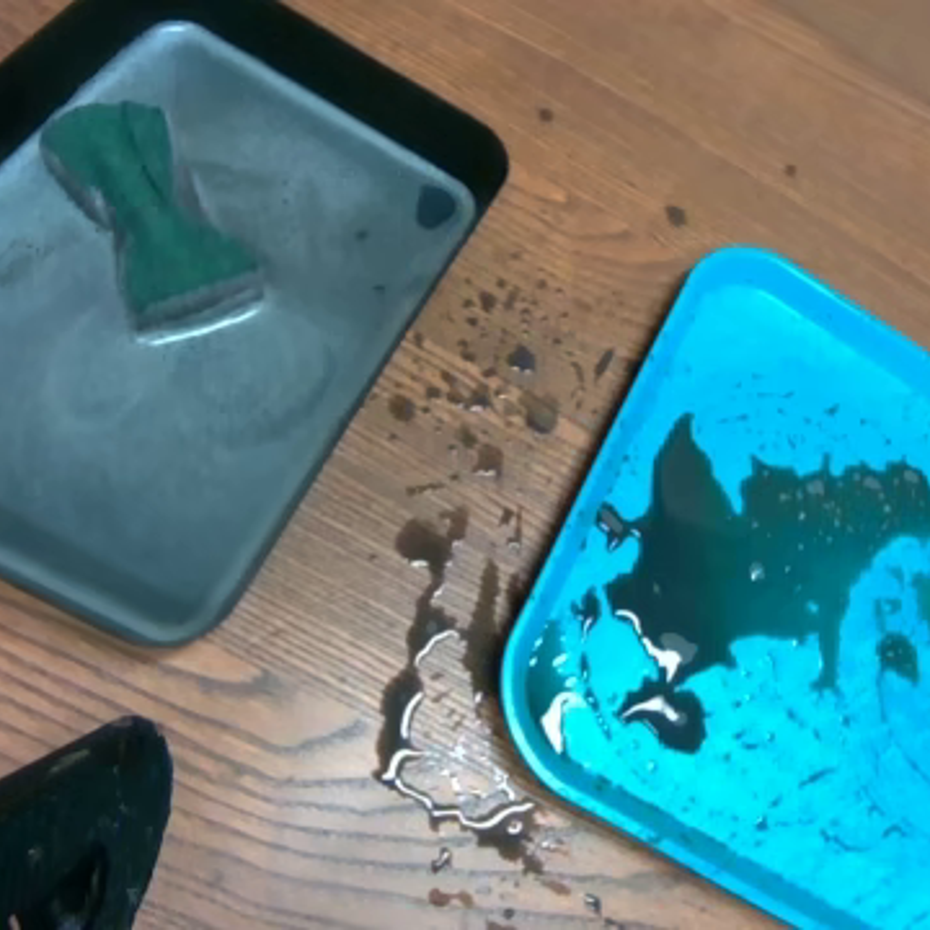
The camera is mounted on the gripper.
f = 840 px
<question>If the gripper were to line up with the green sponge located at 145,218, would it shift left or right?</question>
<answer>left</answer>
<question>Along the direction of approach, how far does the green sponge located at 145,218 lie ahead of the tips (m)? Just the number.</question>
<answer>0.287</answer>
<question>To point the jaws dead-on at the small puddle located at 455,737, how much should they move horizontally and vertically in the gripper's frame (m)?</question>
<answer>left 0.045, then down 0.165</answer>
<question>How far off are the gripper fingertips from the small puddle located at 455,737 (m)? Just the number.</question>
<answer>0.245</answer>
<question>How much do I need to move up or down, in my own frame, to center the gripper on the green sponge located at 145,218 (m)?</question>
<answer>up 0.012</answer>
